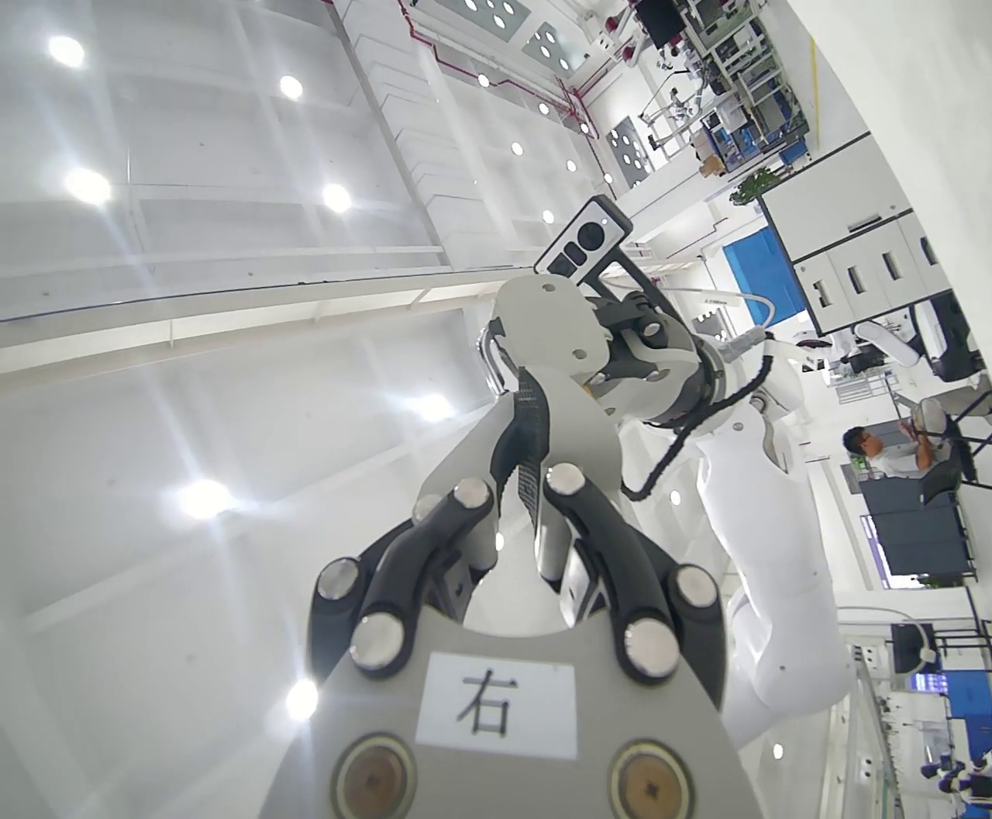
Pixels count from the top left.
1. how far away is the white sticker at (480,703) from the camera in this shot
5.1 centimeters.
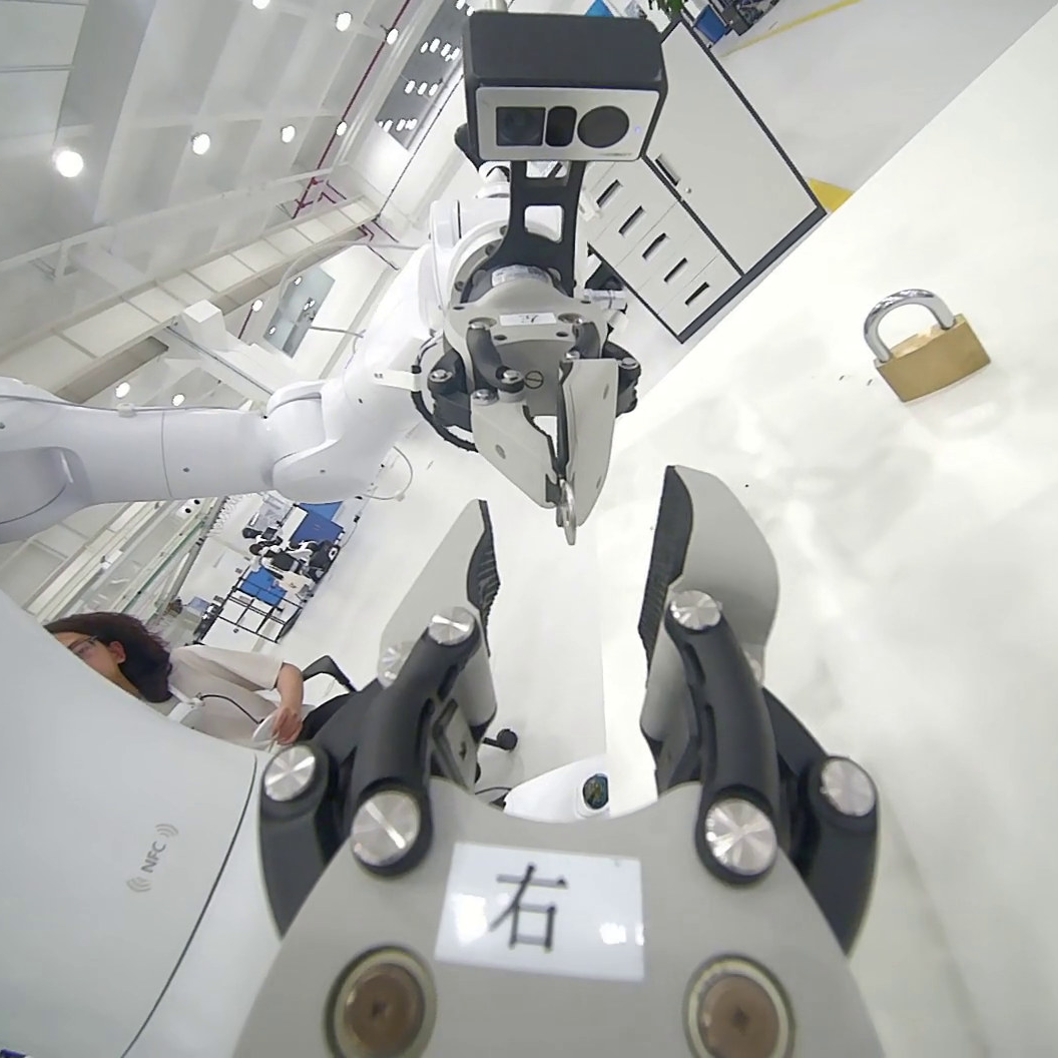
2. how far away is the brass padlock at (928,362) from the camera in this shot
24.1 centimeters.
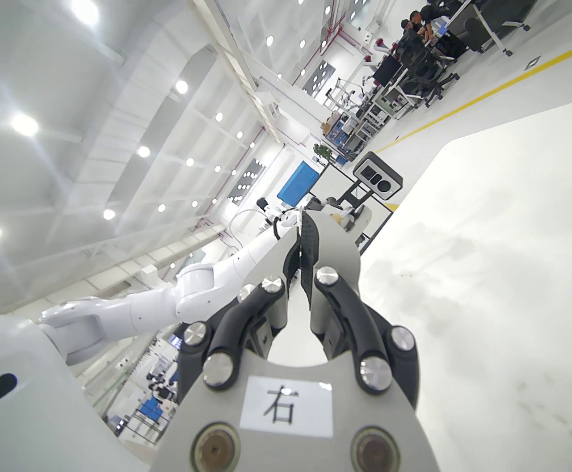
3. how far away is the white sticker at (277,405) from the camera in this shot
5.1 centimeters.
